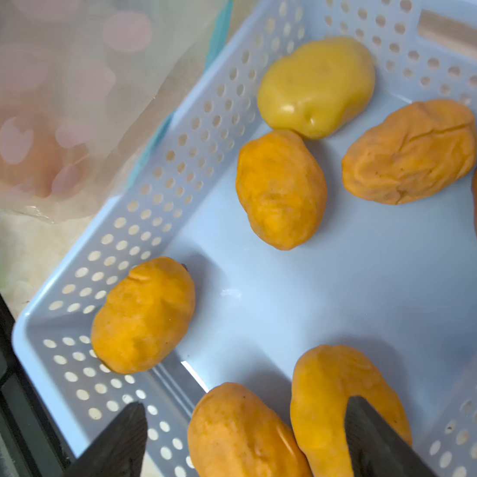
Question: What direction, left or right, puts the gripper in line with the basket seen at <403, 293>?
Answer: Right.

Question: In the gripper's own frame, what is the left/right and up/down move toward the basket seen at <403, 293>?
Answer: 4.3 inches right / 1.2 inches down.

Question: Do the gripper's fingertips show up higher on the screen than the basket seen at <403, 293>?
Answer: No.

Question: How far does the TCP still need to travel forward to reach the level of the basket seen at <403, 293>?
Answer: About 4.3 inches.

